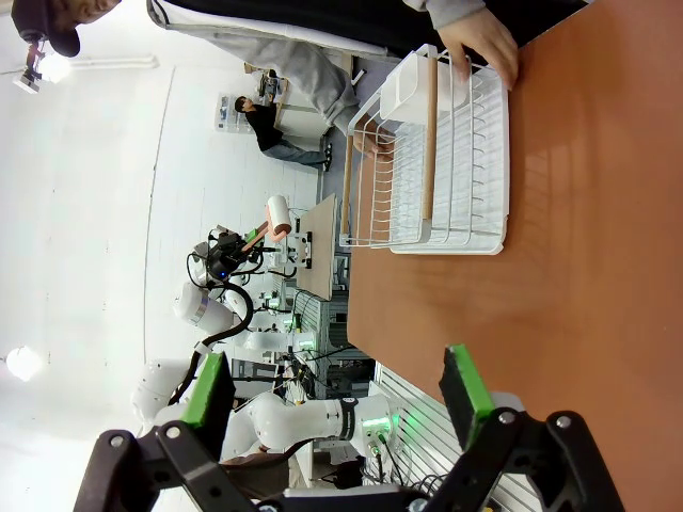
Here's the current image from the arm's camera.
[request] Which has more distance from the camera: the surface at (571, 189) or the surface at (34, 106)? Answer in JSON.
[reply] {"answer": "surface at (34, 106)"}
[request] What's the depth of the surface at (60, 81) in this frame, in meters? Answer in JSON.
[reply] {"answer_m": 3.19}
[request] Estimate depth: the surface at (539, 125). Report lengths in meters. Answer in JSON.
[reply] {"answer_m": 0.48}
[request] Estimate the camera's range to the surface at (606, 206). Report lengths in meters. Answer in JSON.
[reply] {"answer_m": 0.37}
[request] What is the depth value of the surface at (86, 170), in meters? Answer in JSON.
[reply] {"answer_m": 3.34}
[request] How far is the surface at (61, 208) from where the picture was taken, in meters? Answer in JSON.
[reply] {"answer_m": 3.25}
[request] dist the surface at (60, 81) to the surface at (34, 106), in meters? Answer in JSON.
[reply] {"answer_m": 0.41}
